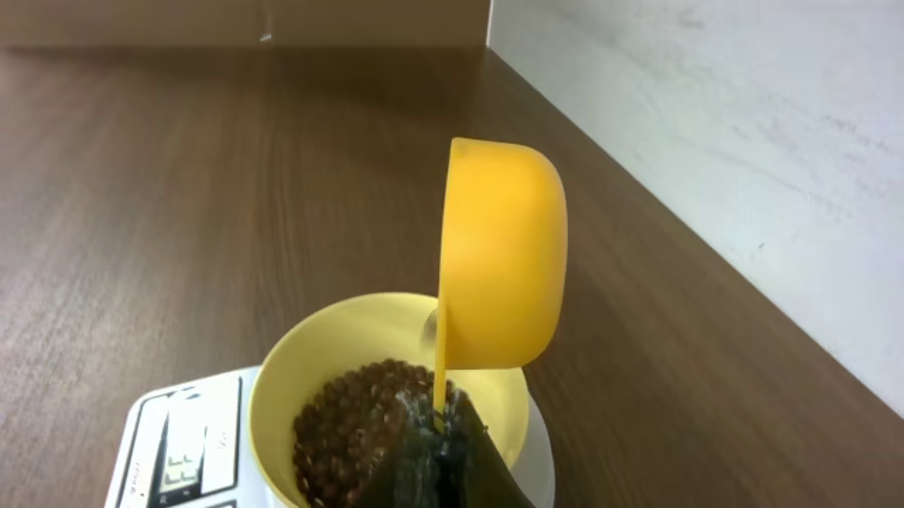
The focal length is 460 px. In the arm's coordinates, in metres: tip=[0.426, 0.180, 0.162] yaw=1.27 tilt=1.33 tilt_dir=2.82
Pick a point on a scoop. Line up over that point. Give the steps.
Scoop: pixel (503, 253)
Where the gripper would land: (447, 421)
Offset right in the picture ≈ 0.010 m
Offset up in the picture ≈ 0.026 m
Picture right, in the arm's axes = (cos(yaw), sin(yaw)) = (cos(1.27), sin(1.27)) = (0.296, 0.955)
Picture up, in the arm's axes = (-sin(yaw), cos(yaw)) = (-0.955, 0.296)
Move = offset right × picture right + offset up × picture up = 0.010 × (0.296, 0.955) + 0.026 × (-0.955, 0.296) = (-0.022, 0.017) m
Target = tip + move = (0.426, 0.180) + (-0.022, 0.017) = (0.404, 0.197) m
Length of the move = √((-0.022)² + 0.017²) = 0.028 m
Lined up already (within 0.02 m)? 0.028 ≥ 0.02, so no
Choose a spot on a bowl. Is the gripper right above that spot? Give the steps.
Bowl: pixel (362, 332)
Where the gripper would land: (447, 421)
Offset right in the picture ≈ -0.037 m
Offset up in the picture ≈ 0.113 m
Picture right, in the arm's axes = (cos(yaw), sin(yaw)) = (cos(1.27), sin(1.27)) = (0.296, 0.955)
Picture up, in the arm's axes = (-sin(yaw), cos(yaw)) = (-0.955, 0.296)
Move = offset right × picture right + offset up × picture up = -0.037 × (0.296, 0.955) + 0.113 × (-0.955, 0.296) = (-0.119, -0.002) m
Target = tip + move = (0.426, 0.180) + (-0.119, -0.002) = (0.307, 0.178) m
Length of the move = √((-0.119)² + (-0.002)²) = 0.119 m
Lined up (within 0.02 m)? 0.119 ≥ 0.02, so no
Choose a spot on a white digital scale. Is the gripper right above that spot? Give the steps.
White digital scale: pixel (187, 467)
Where the gripper would land: (447, 421)
Offset right in the picture ≈ -0.118 m
Offset up in the picture ≈ 0.059 m (measured parallel to the ground, though from here the point appears below the landing spot)
Picture right, in the arm's axes = (cos(yaw), sin(yaw)) = (cos(1.27), sin(1.27)) = (0.296, 0.955)
Picture up, in the arm's axes = (-sin(yaw), cos(yaw)) = (-0.955, 0.296)
Move = offset right × picture right + offset up × picture up = -0.118 × (0.296, 0.955) + 0.059 × (-0.955, 0.296) = (-0.091, -0.095) m
Target = tip + move = (0.426, 0.180) + (-0.091, -0.095) = (0.335, 0.085) m
Length of the move = √((-0.091)² + (-0.095)²) = 0.132 m
Lined up (within 0.02 m)? 0.132 ≥ 0.02, so no
